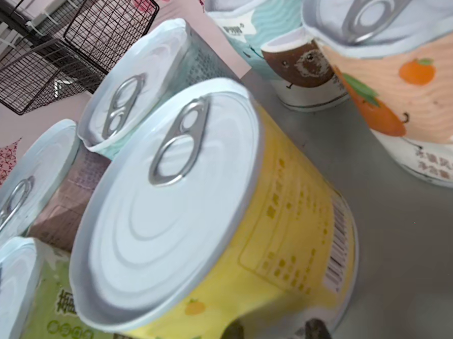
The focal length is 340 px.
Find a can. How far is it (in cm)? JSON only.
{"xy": [216, 237], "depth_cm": 7.6}
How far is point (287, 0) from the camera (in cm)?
12.9
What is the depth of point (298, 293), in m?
0.092
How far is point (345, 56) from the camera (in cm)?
8.6
